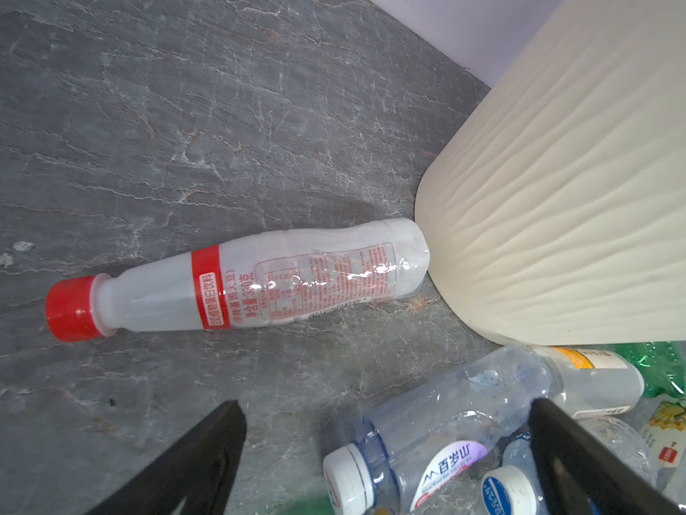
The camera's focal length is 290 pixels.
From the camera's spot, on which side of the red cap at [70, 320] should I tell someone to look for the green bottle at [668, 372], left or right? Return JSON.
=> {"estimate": "right"}
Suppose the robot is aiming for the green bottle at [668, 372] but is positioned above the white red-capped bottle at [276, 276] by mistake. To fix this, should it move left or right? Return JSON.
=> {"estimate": "right"}
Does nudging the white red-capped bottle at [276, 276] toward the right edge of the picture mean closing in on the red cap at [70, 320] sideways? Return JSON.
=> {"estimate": "no"}
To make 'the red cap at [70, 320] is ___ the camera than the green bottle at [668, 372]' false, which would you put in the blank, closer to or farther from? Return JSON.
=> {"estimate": "farther from"}
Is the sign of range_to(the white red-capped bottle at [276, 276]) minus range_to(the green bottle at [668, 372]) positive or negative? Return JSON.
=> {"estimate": "negative"}
